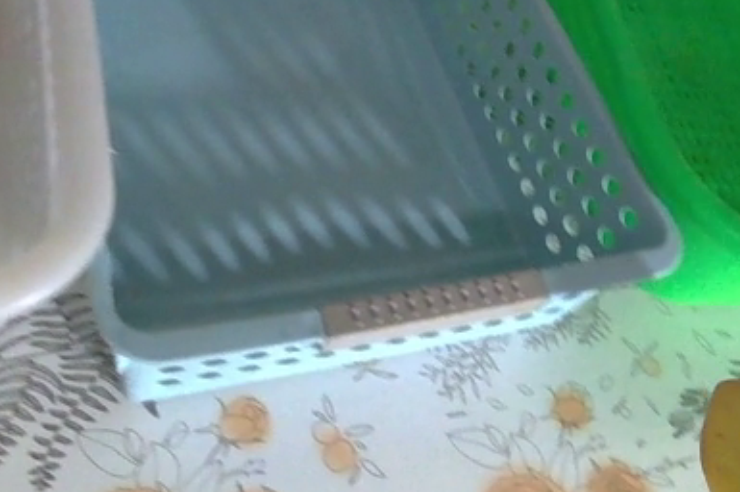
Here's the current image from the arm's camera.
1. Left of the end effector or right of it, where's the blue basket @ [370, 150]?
right
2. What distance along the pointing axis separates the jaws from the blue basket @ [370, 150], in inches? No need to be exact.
10 inches
